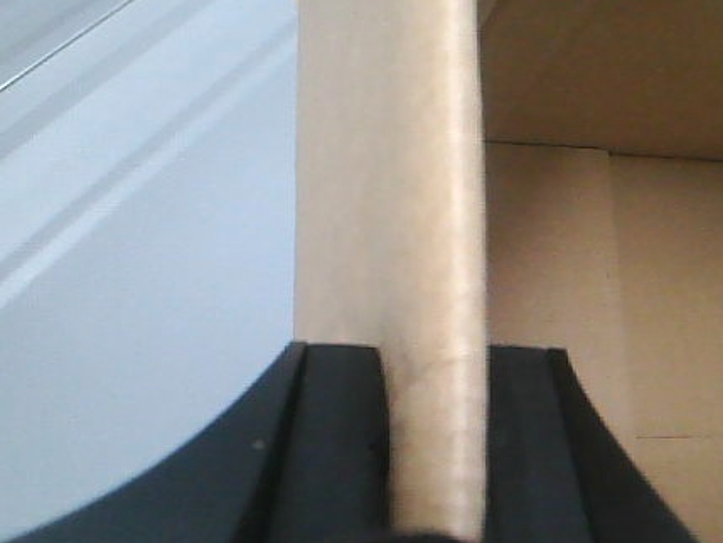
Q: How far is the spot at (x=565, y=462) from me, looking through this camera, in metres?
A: 0.085 m
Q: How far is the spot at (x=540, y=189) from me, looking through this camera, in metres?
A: 0.358 m
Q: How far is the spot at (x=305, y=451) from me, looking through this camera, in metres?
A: 0.089 m
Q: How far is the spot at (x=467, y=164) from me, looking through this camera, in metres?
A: 0.095 m
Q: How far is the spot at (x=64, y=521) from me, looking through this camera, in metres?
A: 0.071 m
